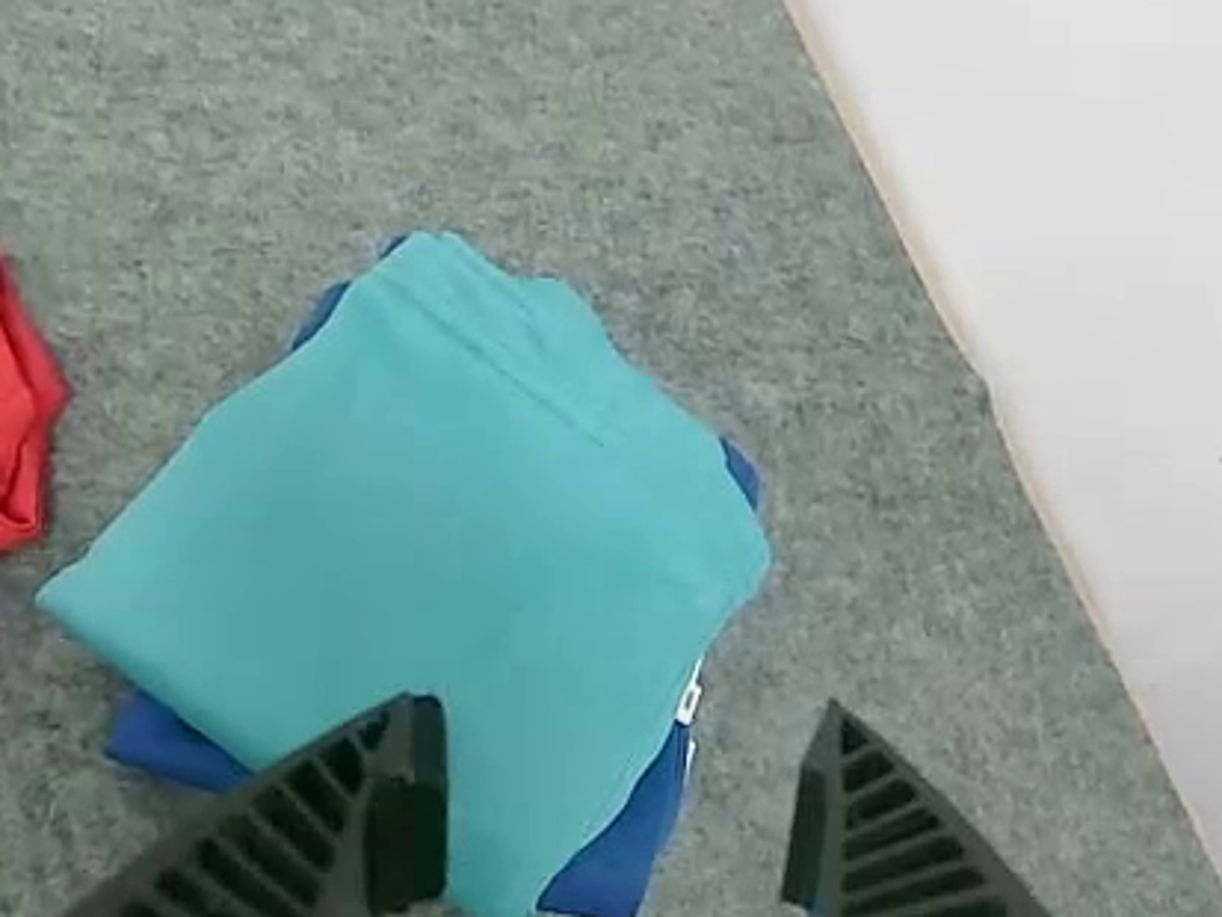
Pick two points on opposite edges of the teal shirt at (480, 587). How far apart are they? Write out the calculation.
Real size ≈ 13.9 cm
Opposite edges: (237, 393), (660, 730)
Size in pixels = √((660 − 237)² + (730 − 393)²) = 541 px
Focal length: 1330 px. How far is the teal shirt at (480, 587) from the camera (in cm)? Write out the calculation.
Distance = focal length × real size ÷ size in pixels = 1330 × 13.9 ÷ 541 = 34.2 cm
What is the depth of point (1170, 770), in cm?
51.0
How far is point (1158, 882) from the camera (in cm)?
47.8
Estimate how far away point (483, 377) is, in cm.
36.8
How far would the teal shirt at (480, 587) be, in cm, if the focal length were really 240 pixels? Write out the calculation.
Distance = focal length × real size ÷ size in pixels = 240 × 13.9 ÷ 541 = 6.2 cm
